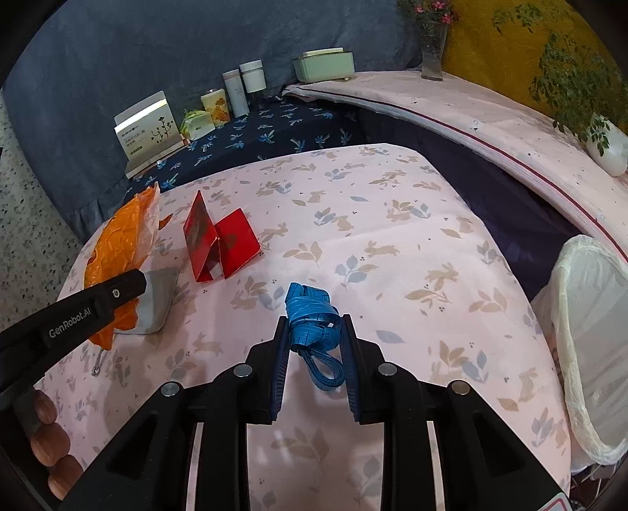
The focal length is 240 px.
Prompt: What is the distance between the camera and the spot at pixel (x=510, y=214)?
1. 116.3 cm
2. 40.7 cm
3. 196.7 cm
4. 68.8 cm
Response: 2.

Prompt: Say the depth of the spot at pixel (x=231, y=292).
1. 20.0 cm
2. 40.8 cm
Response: 1.

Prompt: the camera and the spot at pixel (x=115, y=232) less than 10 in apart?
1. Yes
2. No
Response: 1.

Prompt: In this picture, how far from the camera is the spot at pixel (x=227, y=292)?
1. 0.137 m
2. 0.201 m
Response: 2.

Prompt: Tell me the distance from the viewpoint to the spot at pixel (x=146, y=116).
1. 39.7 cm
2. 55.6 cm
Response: 2.

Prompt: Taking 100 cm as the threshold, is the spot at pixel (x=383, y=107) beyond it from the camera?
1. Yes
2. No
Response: 2.

